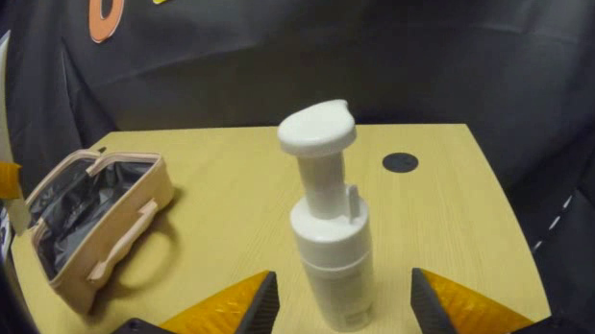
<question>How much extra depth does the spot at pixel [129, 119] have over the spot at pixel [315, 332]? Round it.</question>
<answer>59 cm</answer>
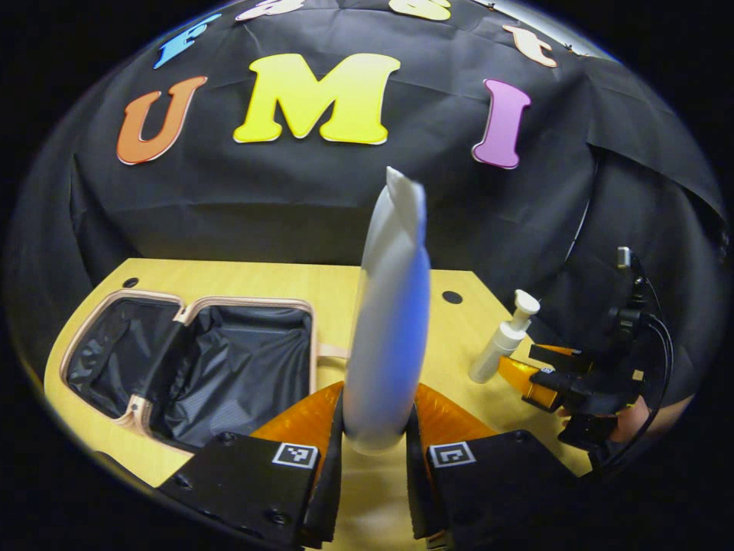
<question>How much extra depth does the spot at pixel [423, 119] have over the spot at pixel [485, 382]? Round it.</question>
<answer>9 cm</answer>
